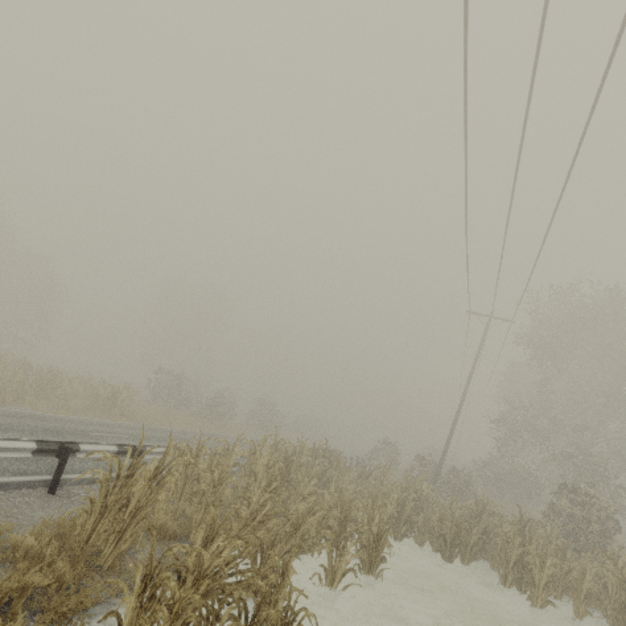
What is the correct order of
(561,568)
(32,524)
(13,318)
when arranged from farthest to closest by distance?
(13,318) → (561,568) → (32,524)

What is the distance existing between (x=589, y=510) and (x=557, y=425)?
1407 centimetres

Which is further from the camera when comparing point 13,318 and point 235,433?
point 13,318

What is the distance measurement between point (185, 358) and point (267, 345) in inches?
719

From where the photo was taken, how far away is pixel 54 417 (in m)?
15.0

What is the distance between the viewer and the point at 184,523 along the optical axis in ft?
26.7

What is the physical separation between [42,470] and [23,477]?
70cm

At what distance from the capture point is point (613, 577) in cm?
948

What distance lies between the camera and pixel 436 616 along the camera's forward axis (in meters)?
8.82

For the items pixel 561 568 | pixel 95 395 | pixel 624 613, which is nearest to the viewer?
pixel 624 613

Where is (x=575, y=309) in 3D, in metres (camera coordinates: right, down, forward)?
(17.48, -0.06, 28.09)

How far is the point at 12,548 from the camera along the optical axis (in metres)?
5.06

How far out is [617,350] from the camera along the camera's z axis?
27.2 m

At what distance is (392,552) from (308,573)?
3.97 metres

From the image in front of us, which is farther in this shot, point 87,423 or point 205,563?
point 87,423

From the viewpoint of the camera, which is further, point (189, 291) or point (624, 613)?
point (189, 291)

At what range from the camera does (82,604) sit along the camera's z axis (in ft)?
14.9

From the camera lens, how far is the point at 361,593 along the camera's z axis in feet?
28.3
